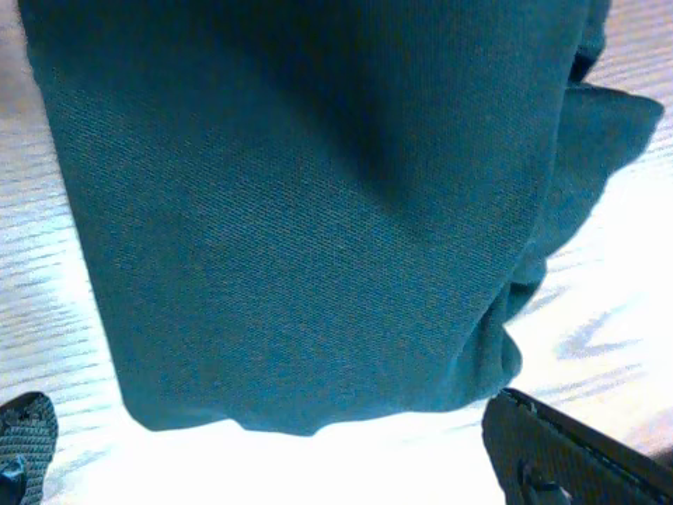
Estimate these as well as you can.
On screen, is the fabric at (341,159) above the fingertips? yep
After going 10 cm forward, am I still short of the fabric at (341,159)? nope
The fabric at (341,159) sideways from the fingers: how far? right 0.9 in
